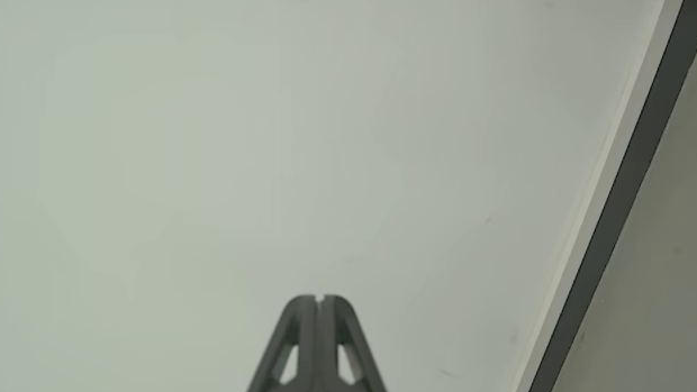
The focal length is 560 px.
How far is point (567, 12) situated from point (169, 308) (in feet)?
2.087

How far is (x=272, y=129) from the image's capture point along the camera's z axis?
0.682 meters

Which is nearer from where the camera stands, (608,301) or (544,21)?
(544,21)

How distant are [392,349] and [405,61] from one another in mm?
435

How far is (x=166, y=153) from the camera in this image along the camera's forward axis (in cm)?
67.9

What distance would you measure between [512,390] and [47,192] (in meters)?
0.777

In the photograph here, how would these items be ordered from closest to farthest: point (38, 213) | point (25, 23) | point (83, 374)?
point (25, 23)
point (38, 213)
point (83, 374)

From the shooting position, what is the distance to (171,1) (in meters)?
0.613

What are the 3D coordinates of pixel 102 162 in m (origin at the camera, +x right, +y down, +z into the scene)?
(-0.303, -0.041, 0.674)

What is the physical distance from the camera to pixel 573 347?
34.37 inches

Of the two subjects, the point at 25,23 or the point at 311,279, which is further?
the point at 311,279

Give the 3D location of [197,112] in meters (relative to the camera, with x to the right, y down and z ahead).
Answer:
(-0.180, -0.097, 0.663)

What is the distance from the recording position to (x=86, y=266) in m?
0.729

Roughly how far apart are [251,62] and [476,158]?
305 mm

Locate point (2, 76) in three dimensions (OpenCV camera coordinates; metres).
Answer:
(-0.390, -0.134, 0.621)

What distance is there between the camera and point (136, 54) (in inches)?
24.80

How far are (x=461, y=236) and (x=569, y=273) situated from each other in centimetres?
17.8

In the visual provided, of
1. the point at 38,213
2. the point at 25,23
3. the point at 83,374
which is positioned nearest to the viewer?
the point at 25,23

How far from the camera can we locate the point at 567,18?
26.38 inches

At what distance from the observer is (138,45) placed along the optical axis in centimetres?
62.6

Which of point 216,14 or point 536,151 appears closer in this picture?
point 216,14

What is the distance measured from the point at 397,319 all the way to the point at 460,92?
0.342 meters

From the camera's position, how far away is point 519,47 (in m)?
0.677
